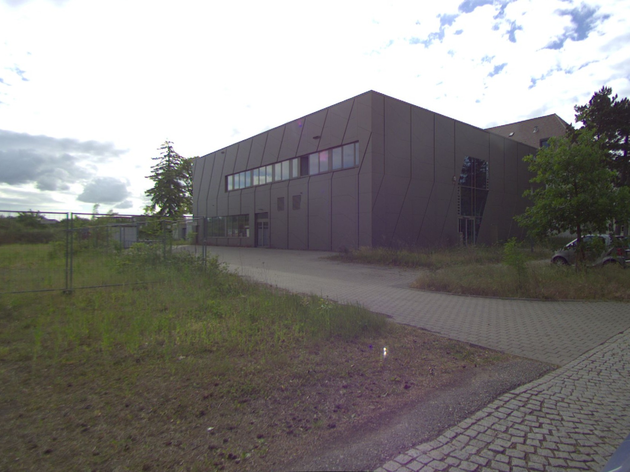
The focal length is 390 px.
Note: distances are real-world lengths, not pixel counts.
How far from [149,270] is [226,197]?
29780 mm

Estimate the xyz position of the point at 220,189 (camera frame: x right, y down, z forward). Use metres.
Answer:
(-9.79, -4.65, 41.28)

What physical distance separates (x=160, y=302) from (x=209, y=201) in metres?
36.5

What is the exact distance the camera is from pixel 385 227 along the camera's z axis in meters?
24.8

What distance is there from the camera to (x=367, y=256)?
18.9 meters

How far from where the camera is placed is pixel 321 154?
31.9 meters

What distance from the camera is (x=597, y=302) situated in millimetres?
8473

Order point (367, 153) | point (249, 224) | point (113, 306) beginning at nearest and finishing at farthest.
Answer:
point (113, 306)
point (367, 153)
point (249, 224)

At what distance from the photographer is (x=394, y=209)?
25.4 meters

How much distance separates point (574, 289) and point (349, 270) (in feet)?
24.1

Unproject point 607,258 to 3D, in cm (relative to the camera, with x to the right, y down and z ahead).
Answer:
(1095, 82, 1413)

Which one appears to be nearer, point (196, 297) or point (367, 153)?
point (196, 297)

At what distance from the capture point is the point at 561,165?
12.5m

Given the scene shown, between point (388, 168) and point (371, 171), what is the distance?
5.04ft

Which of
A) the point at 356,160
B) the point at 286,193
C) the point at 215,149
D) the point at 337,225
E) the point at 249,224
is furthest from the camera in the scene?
the point at 215,149

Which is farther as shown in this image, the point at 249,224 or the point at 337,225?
the point at 249,224

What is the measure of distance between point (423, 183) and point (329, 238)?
7.58 m

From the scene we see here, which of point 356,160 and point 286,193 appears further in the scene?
point 286,193

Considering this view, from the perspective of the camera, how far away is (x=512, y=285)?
9.54m

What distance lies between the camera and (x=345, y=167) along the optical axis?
26.1 metres

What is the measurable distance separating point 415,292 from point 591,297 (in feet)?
13.4

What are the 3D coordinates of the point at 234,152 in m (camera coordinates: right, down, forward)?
(-7.86, -7.96, 38.84)

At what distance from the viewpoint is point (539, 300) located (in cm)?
860
